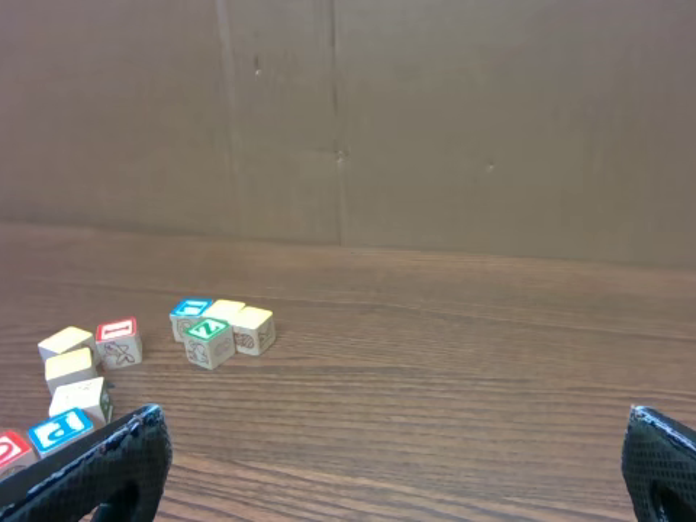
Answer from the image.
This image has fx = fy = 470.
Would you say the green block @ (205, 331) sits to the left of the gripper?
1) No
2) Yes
2)
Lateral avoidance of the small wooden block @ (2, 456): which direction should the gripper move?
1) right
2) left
1)
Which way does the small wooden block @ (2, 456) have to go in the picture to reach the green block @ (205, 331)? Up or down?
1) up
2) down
1)
